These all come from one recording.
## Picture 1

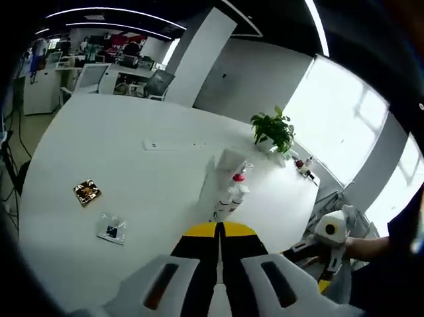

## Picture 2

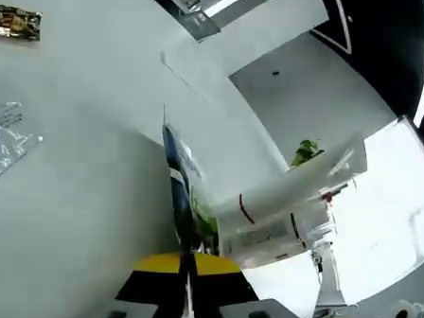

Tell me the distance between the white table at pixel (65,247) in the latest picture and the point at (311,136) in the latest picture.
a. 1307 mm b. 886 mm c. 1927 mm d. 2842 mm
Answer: d
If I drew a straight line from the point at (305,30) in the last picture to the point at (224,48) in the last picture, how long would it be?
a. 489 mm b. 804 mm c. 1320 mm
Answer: c
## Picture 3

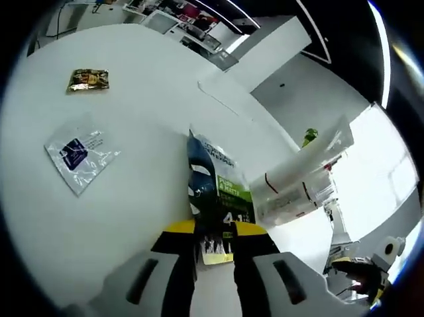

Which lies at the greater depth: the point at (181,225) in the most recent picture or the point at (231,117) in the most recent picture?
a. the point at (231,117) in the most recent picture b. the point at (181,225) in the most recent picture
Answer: a
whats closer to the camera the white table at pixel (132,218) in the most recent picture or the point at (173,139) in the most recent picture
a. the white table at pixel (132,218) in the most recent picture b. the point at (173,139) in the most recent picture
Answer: a
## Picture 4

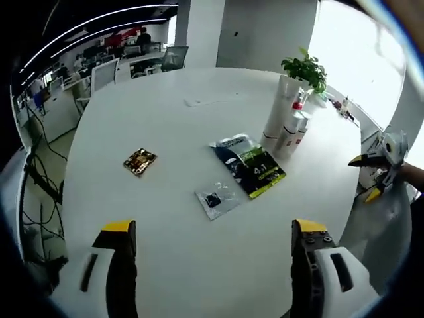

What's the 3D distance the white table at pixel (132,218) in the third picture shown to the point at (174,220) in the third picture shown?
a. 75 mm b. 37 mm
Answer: b
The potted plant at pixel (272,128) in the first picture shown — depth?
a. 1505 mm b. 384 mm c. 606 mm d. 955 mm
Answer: d
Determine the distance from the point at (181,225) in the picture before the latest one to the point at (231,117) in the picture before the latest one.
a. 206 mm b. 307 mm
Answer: b
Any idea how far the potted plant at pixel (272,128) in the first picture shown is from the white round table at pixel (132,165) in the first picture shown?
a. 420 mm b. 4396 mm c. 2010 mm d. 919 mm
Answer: d
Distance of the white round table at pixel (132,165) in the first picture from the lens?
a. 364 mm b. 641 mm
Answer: a
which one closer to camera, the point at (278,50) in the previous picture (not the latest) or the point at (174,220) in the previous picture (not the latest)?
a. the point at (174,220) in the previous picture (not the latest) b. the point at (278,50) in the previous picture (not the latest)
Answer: a
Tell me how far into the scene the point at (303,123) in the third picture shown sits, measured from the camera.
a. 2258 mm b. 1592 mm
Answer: a
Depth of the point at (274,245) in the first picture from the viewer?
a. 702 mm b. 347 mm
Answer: b
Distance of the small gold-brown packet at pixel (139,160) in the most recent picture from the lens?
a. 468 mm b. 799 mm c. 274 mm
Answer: c
